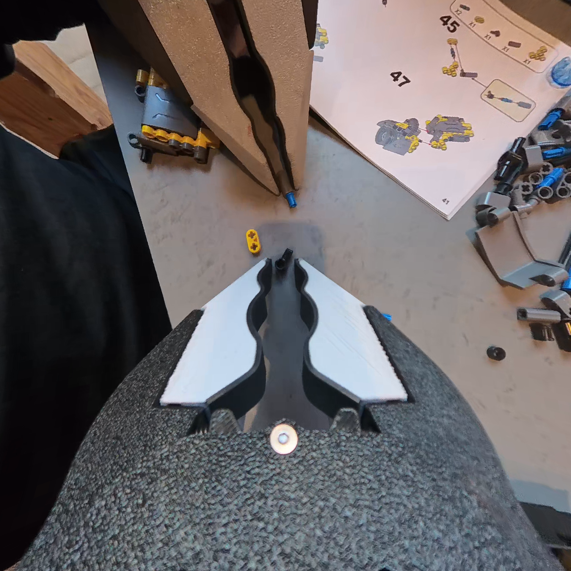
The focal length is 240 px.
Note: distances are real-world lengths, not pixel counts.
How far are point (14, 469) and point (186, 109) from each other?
0.234 metres

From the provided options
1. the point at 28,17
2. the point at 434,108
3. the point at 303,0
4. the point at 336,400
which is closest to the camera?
the point at 336,400

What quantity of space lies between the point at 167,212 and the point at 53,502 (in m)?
0.219

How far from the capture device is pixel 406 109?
6.06 inches

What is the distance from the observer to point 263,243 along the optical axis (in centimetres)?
15.9

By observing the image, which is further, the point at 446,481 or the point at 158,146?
the point at 158,146

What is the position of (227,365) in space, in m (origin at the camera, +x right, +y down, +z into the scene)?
(-0.018, 0.024, 0.072)

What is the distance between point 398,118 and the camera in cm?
15.4

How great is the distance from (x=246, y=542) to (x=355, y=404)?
36 mm

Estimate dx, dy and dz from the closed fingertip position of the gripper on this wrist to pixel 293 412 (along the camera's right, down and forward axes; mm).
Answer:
(5, 92, -6)

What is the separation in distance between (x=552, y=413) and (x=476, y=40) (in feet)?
0.746

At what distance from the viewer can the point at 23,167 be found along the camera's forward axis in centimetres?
16.7

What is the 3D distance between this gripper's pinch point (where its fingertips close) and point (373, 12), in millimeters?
174

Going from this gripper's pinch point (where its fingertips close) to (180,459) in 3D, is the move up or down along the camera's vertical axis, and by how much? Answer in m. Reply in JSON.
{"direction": "down", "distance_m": 0.049}

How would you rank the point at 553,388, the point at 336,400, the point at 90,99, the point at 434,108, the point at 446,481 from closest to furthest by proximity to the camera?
the point at 446,481 < the point at 336,400 < the point at 553,388 < the point at 434,108 < the point at 90,99

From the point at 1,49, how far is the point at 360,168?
0.354m

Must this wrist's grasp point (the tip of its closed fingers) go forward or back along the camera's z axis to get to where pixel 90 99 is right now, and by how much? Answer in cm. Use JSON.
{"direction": "forward", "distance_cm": 63.2}

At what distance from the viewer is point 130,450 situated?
0.053 metres

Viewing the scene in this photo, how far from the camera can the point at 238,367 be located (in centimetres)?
7.2

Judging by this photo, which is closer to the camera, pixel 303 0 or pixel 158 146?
pixel 303 0

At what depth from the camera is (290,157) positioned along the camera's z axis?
136 millimetres

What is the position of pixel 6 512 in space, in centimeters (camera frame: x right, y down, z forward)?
(-16.6, 13.5, 14.2)

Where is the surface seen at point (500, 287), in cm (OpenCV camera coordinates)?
(12.5, 0.1, 14.0)

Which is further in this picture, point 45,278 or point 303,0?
point 45,278

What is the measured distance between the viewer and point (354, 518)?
0.041m

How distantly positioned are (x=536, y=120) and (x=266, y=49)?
16.5cm

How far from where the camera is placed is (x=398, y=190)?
0.151m
